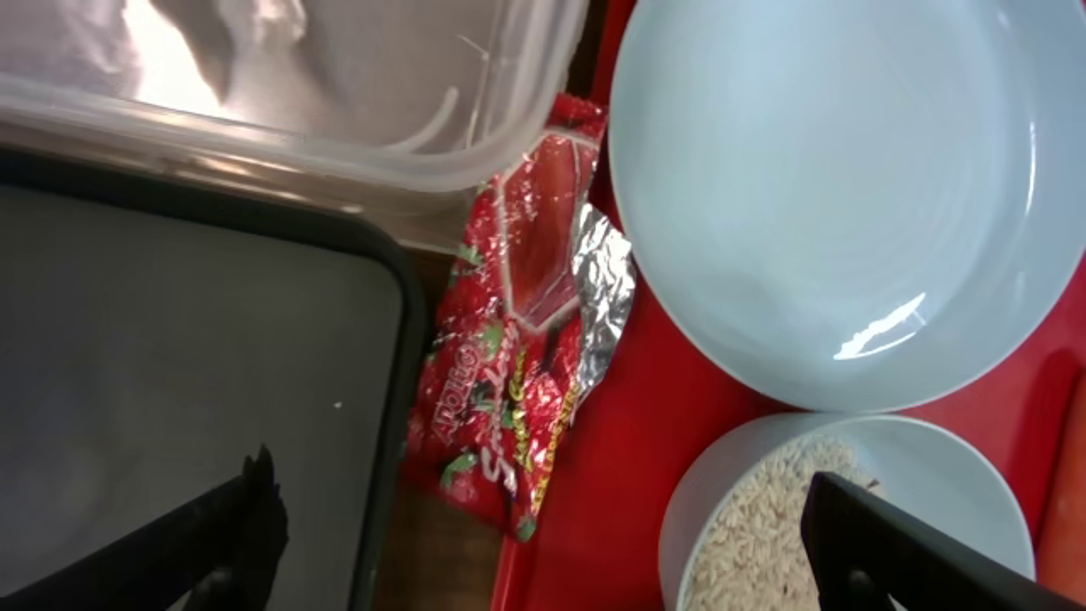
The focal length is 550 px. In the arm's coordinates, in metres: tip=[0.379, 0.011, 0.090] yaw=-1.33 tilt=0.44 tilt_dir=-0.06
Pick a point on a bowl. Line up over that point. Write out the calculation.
Bowl: pixel (944, 484)
Spot straight below the gripper: (505, 406)
Offset right in the picture ≈ 0.148 m
Offset up in the picture ≈ -0.029 m
Picture right, in the arm's axes = (cos(yaw), sin(yaw)) = (cos(-1.33), sin(-1.33)) = (0.238, -0.971)
Picture up, in the arm's axes = (-sin(yaw), cos(yaw)) = (0.971, 0.238)
Move = offset right · picture right + offset up · picture up = 0.148 · (0.238, -0.971) + (-0.029) · (0.971, 0.238) = (0.007, -0.151) m
Goal = tip + move = (0.379, 0.011) + (0.007, -0.151) = (0.386, -0.140) m
Distance to move = √(0.007² + (-0.151)²) = 0.151 m
Lined up to begin with (within 0.02 m)? 0.151 ≥ 0.02, so no
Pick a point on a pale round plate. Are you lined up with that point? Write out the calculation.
Pale round plate: pixel (850, 133)
Spot straight below the gripper: (505, 406)
Offset right in the picture ≈ 0.132 m
Offset up in the picture ≈ 0.096 m
Picture right, in the arm's axes = (cos(yaw), sin(yaw)) = (cos(-1.33), sin(-1.33)) = (0.238, -0.971)
Picture up, in the arm's axes = (-sin(yaw), cos(yaw)) = (0.971, 0.238)
Move = offset right · picture right + offset up · picture up = 0.132 · (0.238, -0.971) + 0.096 · (0.971, 0.238) = (0.125, -0.105) m
Goal = tip + move = (0.379, 0.011) + (0.125, -0.105) = (0.504, -0.094) m
Distance to move = √(0.125² + (-0.105)²) = 0.163 m
Lined up (within 0.02 m)? 0.163 ≥ 0.02, so no
